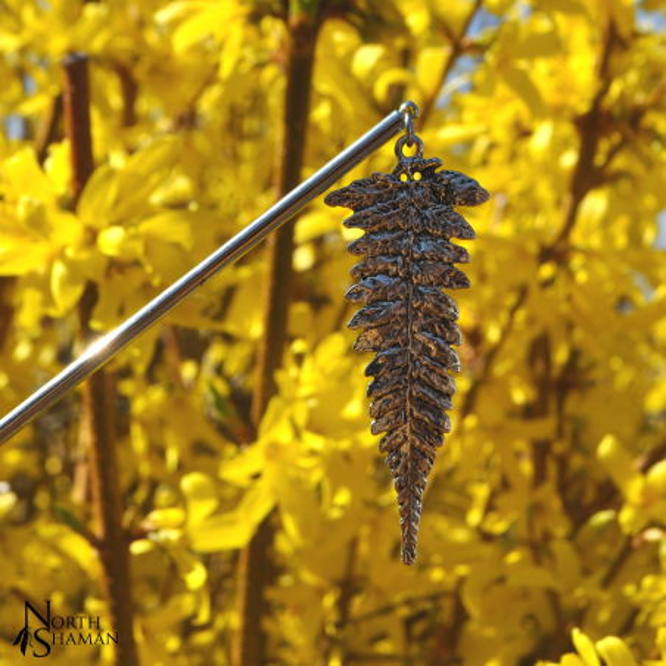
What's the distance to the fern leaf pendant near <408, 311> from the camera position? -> 5.7 in.
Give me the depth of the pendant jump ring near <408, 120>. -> 5.9 in.
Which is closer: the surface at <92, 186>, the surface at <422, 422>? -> The surface at <422, 422>.
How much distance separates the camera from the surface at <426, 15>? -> 7.8 in.
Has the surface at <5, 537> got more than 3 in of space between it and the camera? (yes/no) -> Yes.
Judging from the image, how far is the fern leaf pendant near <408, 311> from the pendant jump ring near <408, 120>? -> 1.0 in.
